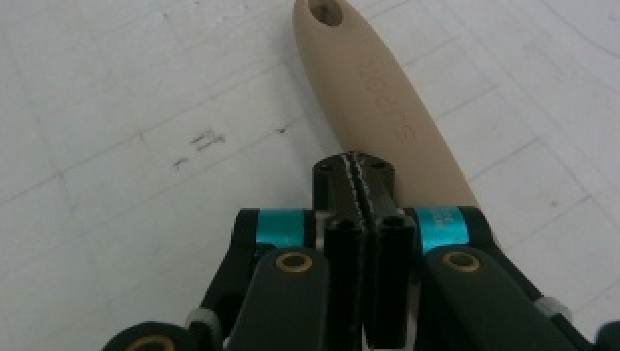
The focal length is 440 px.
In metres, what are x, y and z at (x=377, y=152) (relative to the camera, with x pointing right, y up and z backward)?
(0.014, 0.005, -0.093)

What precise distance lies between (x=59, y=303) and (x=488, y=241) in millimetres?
100

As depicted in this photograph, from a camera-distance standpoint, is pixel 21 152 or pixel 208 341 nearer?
pixel 208 341

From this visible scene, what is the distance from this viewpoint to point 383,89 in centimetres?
9.8

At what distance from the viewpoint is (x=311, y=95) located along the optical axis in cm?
12.7

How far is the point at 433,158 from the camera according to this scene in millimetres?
93

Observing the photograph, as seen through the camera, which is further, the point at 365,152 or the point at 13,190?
the point at 13,190

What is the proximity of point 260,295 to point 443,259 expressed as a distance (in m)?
0.029

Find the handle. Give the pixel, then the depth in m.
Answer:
(371, 75), 0.100 m

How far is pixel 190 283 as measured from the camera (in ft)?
0.356

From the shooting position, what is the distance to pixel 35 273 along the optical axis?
4.33 inches

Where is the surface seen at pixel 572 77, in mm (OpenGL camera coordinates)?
(77, 29, -128)

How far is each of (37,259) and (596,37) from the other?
0.562 feet

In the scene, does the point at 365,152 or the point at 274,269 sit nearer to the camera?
the point at 274,269

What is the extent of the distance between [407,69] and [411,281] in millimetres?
74

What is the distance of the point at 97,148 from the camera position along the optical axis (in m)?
0.122

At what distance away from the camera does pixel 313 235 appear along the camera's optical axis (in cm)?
8.1

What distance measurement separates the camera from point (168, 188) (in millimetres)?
118
